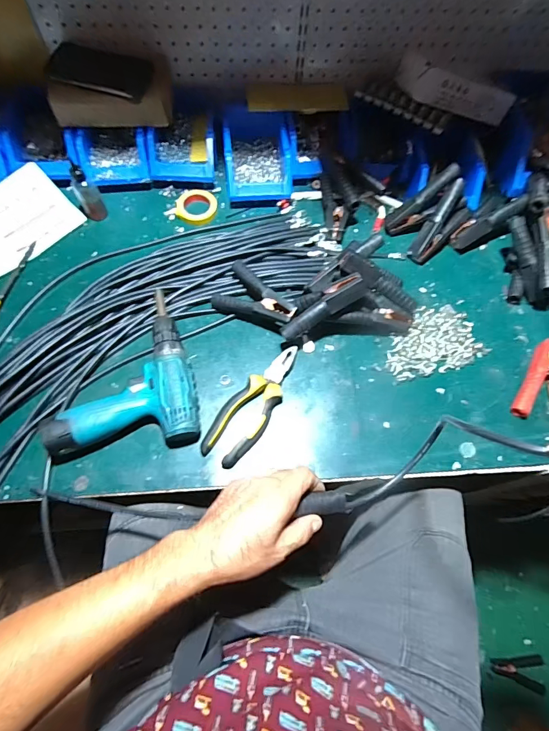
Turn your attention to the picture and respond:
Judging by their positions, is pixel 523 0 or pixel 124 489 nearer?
pixel 124 489

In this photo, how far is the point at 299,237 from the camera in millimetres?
671

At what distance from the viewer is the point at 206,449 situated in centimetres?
52.0

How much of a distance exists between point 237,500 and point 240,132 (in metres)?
0.75

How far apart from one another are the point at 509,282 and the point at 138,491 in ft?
2.24

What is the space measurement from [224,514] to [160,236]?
0.52 m

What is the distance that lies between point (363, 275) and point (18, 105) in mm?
709

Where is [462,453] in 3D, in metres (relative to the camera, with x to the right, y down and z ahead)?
(0.263, 0.123, 0.537)

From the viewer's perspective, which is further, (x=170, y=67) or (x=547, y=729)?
(x=547, y=729)

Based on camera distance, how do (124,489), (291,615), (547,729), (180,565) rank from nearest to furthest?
(180,565)
(291,615)
(124,489)
(547,729)

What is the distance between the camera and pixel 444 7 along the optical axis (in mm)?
641

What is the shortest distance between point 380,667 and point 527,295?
58.7 centimetres

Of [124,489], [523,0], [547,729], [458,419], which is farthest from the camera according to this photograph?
[547,729]

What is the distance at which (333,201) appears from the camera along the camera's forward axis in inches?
26.83

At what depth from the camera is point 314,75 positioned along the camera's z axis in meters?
0.72

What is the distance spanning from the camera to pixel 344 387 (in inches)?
22.74

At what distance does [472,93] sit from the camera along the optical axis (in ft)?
2.17

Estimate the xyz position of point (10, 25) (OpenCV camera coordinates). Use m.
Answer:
(-0.547, -0.706, 0.796)

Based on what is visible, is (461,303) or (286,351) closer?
(286,351)

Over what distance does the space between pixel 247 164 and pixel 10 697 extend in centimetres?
77.7

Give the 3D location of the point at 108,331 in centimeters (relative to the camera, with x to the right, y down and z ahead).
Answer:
(-25.7, -5.3, 59.4)

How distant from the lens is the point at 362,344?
604mm

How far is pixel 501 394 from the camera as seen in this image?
577 mm
